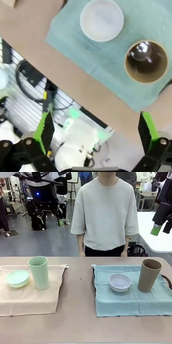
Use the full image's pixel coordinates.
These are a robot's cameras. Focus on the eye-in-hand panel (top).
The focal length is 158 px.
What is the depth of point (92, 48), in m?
0.459
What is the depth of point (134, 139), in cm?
53.4
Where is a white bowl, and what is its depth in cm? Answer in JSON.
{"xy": [101, 20], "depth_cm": 42.8}
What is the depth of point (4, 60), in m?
0.717
